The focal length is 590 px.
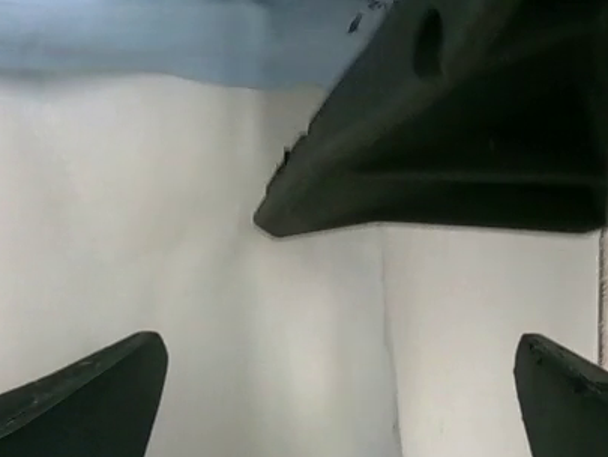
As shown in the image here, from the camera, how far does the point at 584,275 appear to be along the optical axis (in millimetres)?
340

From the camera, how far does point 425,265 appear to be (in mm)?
304

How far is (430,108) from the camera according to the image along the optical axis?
0.10 metres

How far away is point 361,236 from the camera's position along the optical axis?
0.950ft

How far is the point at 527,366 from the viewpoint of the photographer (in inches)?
5.27

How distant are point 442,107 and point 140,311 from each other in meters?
0.19

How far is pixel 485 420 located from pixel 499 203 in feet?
0.77

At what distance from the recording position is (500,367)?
32.3cm

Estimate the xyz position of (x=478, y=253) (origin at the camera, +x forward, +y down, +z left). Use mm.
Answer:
(314, 13, -95)

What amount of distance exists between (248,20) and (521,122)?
178 mm

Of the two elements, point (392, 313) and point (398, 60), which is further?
point (392, 313)

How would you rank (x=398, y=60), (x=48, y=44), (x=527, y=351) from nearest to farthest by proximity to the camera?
(x=398, y=60), (x=527, y=351), (x=48, y=44)

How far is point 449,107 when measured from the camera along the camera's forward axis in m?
0.10

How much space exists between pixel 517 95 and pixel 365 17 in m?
0.18

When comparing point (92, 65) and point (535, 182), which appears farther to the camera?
point (92, 65)

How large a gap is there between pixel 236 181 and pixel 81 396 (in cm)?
16.9

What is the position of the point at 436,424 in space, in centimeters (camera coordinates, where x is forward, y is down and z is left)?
(31.0, 10.8, -7.3)

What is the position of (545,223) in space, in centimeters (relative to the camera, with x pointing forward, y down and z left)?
(12.6, -0.1, -5.3)

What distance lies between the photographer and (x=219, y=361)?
27.0 cm

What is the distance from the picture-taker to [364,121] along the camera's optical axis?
4.00 inches

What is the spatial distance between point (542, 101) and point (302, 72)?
18.0cm

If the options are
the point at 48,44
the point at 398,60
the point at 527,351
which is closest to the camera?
the point at 398,60
